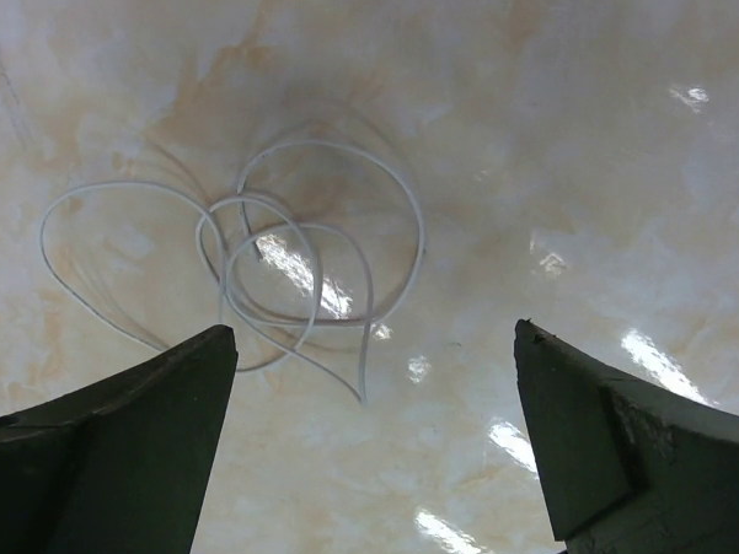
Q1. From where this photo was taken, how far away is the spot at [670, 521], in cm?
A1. Its depth is about 7.0 centimeters.

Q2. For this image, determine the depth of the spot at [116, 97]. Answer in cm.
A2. The camera is 16.1 centimeters from the spot at [116, 97].

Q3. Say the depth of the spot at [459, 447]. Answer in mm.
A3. Roughly 213 millimeters from the viewpoint.

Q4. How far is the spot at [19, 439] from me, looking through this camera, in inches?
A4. It's 2.4 inches away.

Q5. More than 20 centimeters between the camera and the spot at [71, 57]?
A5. No.

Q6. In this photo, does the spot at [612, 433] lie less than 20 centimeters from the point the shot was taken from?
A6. Yes.

